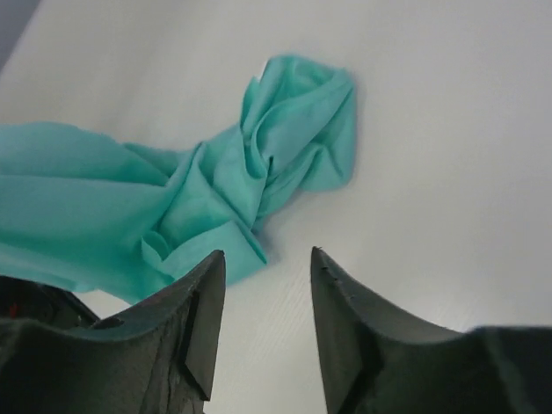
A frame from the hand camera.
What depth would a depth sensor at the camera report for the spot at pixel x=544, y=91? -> Depth: 33.5cm.
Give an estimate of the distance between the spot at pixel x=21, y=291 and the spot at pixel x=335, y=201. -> Close to 45.5cm.
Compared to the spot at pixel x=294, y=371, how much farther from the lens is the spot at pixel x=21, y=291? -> 11.4cm behind.
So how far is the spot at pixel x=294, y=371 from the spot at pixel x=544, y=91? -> It's about 38.0cm.
